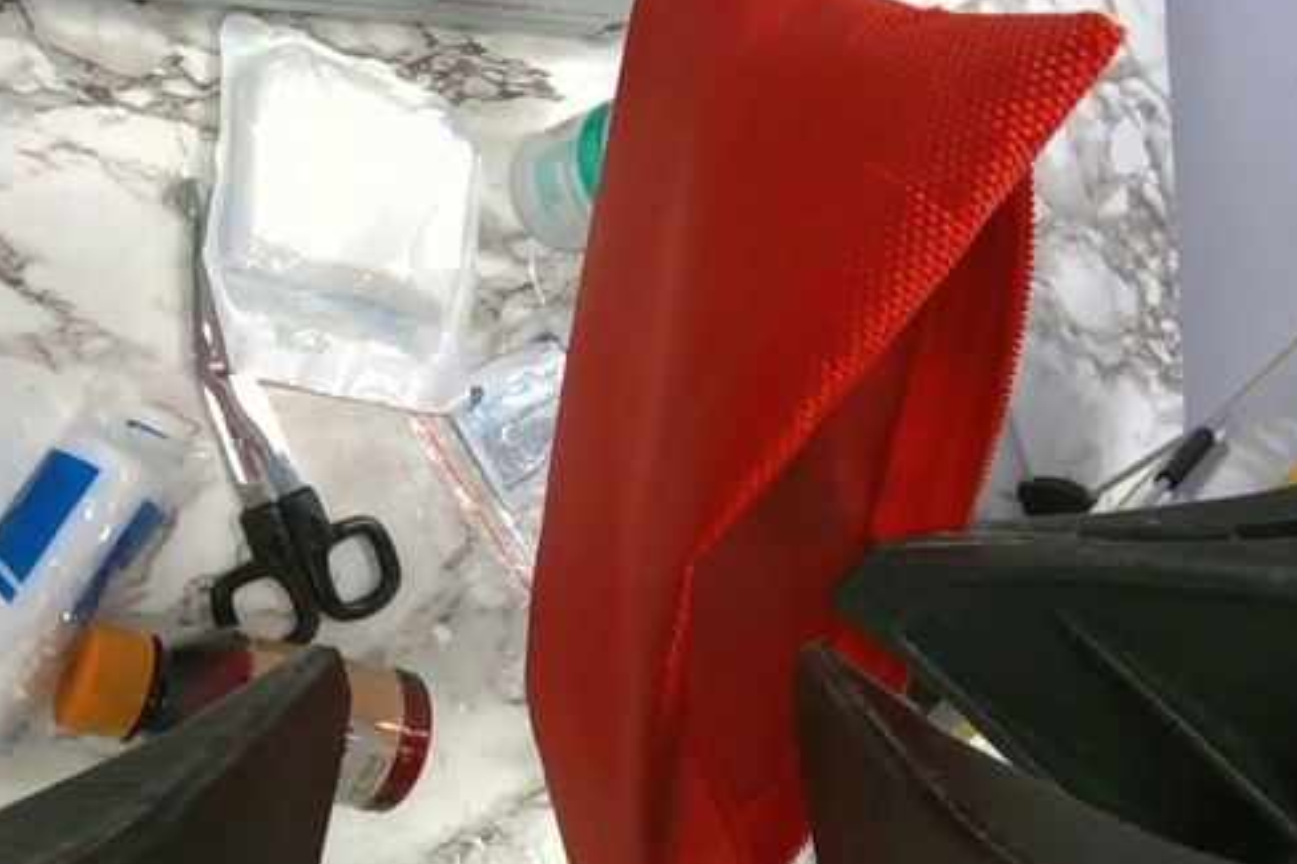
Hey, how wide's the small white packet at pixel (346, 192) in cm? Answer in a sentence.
The true width of the small white packet at pixel (346, 192) is 9.3 cm.
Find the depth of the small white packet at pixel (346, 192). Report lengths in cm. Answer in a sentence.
The distance from the camera to the small white packet at pixel (346, 192) is 34.4 cm.
